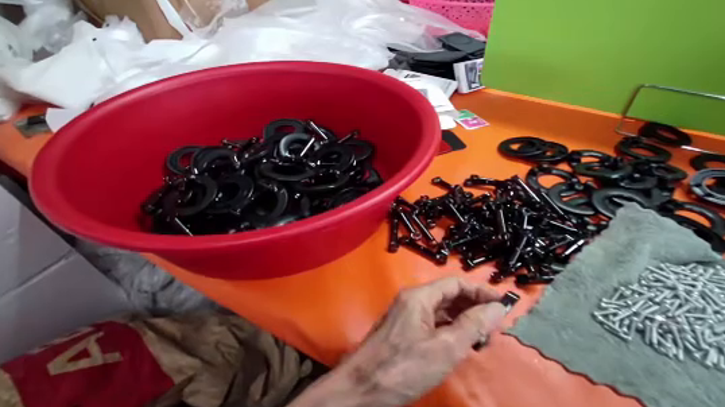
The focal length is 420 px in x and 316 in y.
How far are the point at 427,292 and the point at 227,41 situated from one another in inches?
23.22

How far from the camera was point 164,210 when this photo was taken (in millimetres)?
432

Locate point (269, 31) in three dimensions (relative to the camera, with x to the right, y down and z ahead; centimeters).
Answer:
(-14.9, -36.4, 62.0)

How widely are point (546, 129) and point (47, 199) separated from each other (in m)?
0.553

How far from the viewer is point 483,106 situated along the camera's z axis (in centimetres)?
60.9

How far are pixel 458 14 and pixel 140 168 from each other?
683mm

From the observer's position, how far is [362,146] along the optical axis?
493 millimetres

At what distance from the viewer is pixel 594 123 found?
56.2 centimetres

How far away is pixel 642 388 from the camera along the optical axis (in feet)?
1.062

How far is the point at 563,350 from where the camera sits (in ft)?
1.126

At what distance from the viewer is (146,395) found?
25.82 inches

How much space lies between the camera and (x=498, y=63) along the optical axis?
22.90 inches

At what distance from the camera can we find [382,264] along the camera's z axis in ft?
1.343

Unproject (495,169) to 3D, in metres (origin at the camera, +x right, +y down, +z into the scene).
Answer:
(0.157, -0.055, 0.492)

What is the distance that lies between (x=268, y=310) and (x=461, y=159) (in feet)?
1.001

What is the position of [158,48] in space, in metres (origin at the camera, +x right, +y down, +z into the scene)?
(-0.333, -0.334, 0.636)
